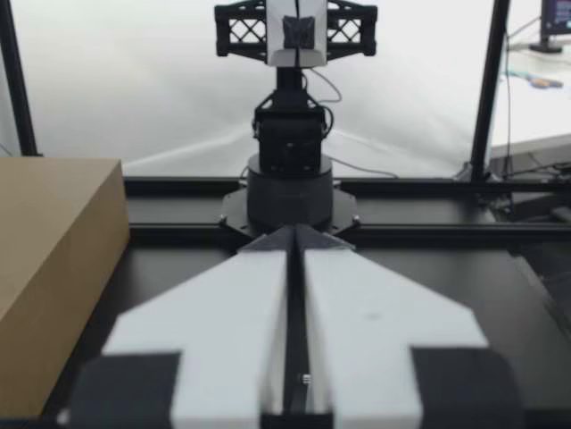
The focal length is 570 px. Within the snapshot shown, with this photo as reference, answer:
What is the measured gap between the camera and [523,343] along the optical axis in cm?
60.3

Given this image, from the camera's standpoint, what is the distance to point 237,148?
105.8 cm

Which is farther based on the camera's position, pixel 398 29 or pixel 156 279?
pixel 398 29

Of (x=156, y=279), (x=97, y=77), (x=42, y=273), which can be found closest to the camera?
(x=42, y=273)

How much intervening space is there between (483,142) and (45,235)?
675mm

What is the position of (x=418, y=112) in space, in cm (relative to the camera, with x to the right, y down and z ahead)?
(20.4, -17.5, 100.3)

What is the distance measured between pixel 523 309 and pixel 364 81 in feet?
1.700

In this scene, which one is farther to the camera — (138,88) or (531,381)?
(138,88)

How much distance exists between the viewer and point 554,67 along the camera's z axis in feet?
5.407

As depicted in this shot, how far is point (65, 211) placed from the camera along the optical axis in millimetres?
594

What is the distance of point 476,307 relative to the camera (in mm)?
660

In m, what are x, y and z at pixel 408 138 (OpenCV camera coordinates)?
(0.190, -0.131, 1.032)

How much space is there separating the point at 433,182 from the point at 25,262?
0.629 m

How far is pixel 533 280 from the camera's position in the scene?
0.712m

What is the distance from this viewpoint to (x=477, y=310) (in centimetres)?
65.5

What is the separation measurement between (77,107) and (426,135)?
0.594 metres

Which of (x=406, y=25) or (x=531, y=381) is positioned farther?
(x=406, y=25)

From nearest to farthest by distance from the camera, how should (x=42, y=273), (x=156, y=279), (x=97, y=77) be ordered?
(x=42, y=273) → (x=156, y=279) → (x=97, y=77)

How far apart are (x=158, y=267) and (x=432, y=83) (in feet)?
1.819

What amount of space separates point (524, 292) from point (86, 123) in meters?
0.714

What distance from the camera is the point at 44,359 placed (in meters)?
0.517

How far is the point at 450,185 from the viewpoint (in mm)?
929

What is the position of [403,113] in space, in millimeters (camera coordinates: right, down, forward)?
(179, -174, 1016)
